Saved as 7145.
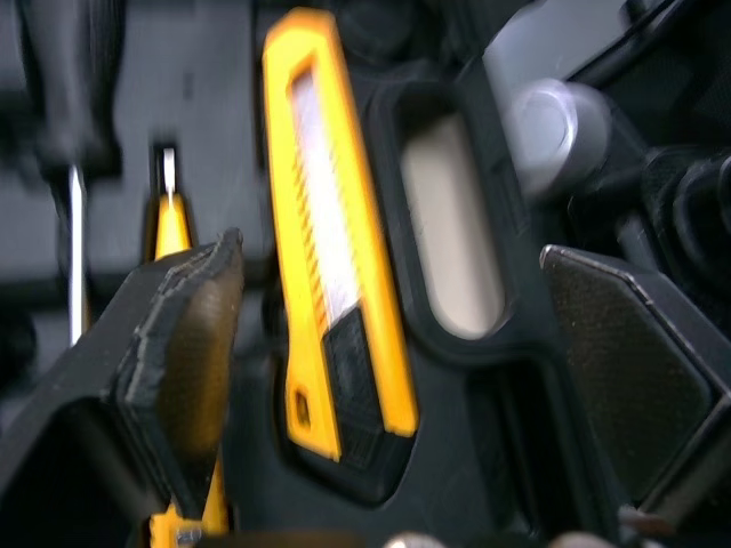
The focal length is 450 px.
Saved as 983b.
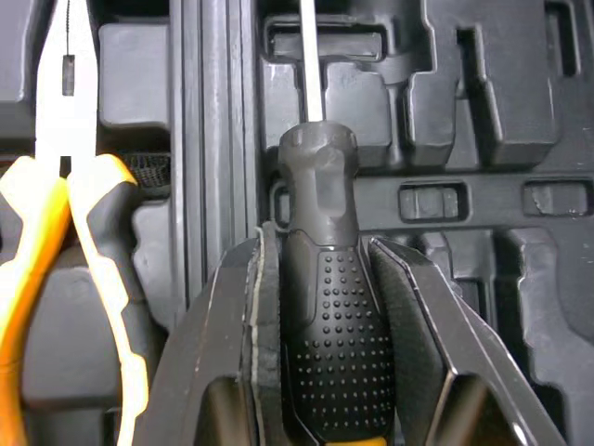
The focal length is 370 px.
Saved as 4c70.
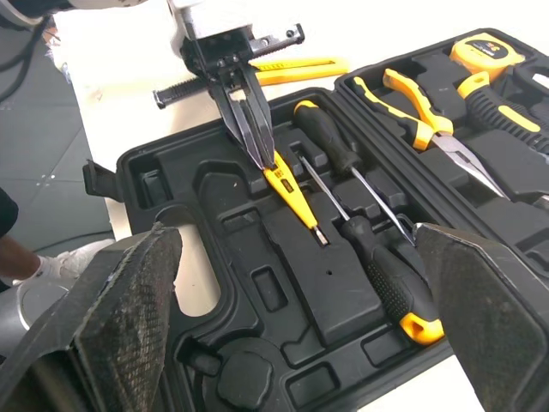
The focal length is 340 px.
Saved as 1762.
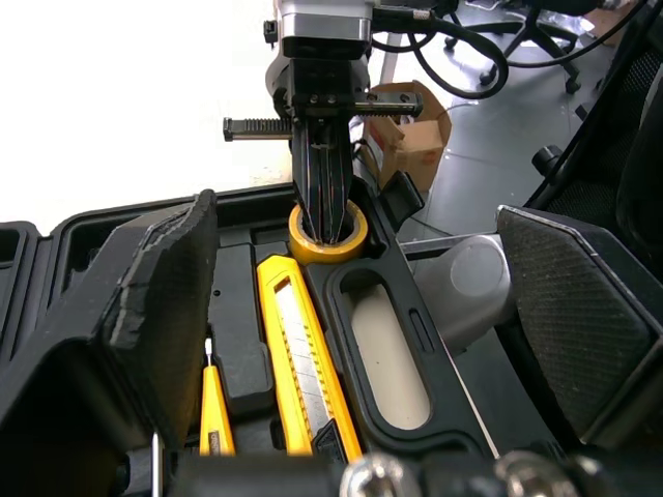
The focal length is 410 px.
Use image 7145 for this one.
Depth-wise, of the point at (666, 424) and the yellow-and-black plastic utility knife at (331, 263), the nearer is the point at (666, 424).
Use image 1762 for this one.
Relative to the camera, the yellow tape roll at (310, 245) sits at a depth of 239 mm.
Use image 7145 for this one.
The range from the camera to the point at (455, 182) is 162 mm.
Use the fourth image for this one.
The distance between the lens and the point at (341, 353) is 214 mm.
